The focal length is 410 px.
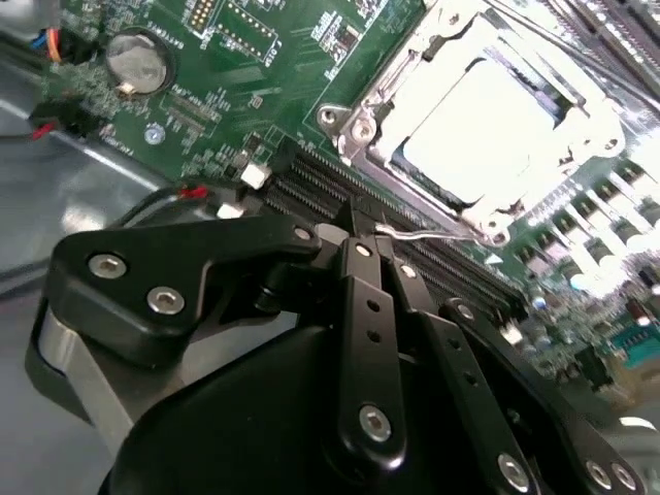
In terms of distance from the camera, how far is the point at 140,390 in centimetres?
6.6

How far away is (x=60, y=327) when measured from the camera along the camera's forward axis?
7.0 cm

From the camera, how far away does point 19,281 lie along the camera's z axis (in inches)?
3.91

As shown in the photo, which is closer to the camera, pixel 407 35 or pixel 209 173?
pixel 407 35

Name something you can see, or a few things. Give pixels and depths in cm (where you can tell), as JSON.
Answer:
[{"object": "round coin battery", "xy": [138, 62], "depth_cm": 14.1}, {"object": "thin wire lever", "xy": [438, 236]}, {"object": "green board", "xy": [258, 62], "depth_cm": 14.5}, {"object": "cpu cover", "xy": [413, 77], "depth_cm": 13.9}]

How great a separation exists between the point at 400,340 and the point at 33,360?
8.0cm

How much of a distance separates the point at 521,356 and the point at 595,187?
9.9cm

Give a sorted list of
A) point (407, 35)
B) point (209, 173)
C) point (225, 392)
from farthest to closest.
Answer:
point (209, 173) > point (407, 35) > point (225, 392)

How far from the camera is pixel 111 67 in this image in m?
0.142

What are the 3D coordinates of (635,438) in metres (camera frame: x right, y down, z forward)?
(0.145, 0.091, 0.191)

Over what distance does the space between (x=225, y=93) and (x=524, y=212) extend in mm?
130

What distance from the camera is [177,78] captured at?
14.9 cm

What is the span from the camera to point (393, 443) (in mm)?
61

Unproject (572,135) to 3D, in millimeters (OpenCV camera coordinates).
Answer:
(90, -40, 149)

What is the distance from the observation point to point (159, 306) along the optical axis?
70 millimetres

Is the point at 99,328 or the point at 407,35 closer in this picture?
the point at 99,328

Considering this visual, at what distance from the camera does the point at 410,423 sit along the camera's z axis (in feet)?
0.246

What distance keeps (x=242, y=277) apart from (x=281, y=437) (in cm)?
4.7
